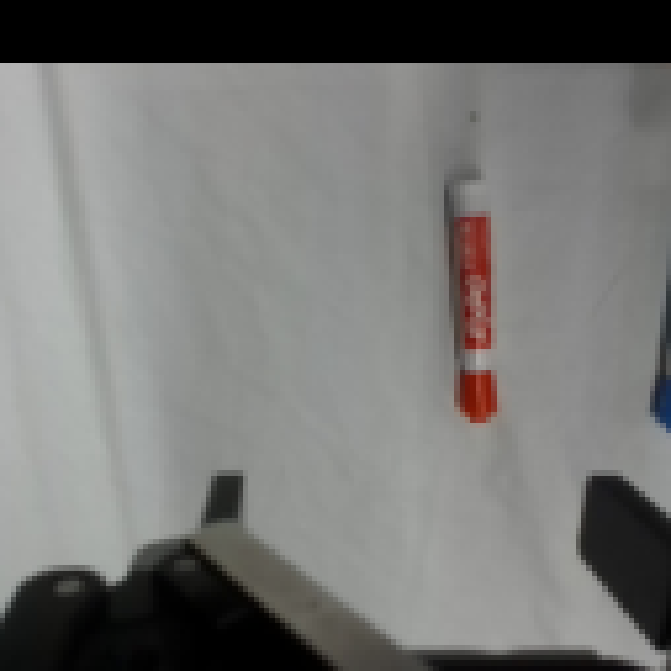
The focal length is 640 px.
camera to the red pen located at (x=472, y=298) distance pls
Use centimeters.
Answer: 32 cm
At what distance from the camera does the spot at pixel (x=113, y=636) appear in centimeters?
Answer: 9 cm
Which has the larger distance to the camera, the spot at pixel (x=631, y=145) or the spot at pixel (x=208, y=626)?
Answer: The spot at pixel (x=631, y=145)
